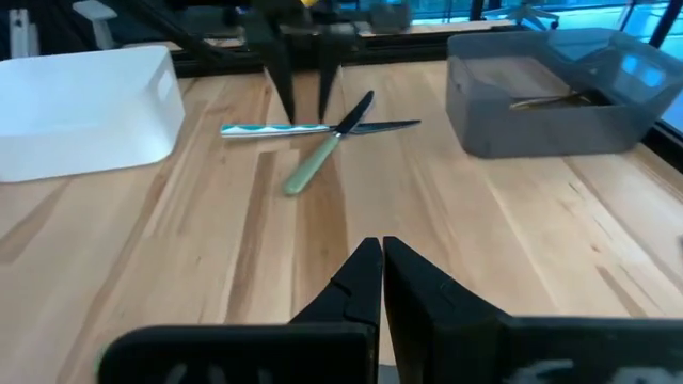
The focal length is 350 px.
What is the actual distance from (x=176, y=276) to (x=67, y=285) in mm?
82

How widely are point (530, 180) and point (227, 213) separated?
282mm

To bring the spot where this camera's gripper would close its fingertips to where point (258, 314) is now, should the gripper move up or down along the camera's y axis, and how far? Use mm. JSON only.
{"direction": "down", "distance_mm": 64}

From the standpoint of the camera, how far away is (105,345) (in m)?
0.223

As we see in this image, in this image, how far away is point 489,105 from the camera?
1.034 feet

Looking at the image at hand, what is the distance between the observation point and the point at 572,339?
35 mm

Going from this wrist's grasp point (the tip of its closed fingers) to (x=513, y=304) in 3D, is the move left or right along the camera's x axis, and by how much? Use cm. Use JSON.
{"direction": "right", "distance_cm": 10.1}

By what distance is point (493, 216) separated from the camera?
11.57 inches

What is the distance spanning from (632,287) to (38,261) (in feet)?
1.475

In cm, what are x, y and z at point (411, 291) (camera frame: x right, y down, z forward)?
(1.3, 2.0, 7.0)

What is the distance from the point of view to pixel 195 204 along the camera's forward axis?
0.321 metres

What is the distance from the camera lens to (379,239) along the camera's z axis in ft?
0.924

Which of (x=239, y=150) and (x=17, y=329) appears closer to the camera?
(x=17, y=329)

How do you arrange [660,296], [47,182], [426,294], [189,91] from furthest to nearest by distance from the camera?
[189,91]
[47,182]
[660,296]
[426,294]

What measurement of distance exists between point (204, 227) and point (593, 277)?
12.06 inches

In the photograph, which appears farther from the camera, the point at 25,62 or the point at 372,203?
the point at 25,62

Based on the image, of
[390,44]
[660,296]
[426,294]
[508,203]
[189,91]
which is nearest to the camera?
[426,294]

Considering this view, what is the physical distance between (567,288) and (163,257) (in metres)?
0.303

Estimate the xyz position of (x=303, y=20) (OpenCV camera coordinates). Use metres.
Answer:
(-0.037, -0.142, 0.285)

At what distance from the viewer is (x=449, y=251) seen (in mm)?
269

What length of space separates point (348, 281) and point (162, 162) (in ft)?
1.189

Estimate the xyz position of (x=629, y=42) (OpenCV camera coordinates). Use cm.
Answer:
(31.5, -16.9, 38.6)

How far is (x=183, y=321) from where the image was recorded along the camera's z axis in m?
0.234

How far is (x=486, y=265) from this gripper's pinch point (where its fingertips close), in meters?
0.178

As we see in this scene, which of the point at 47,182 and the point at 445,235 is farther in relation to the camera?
the point at 47,182

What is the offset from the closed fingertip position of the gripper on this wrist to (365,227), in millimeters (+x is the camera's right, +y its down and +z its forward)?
(4, 11, 182)

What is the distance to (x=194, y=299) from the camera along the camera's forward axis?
246 millimetres
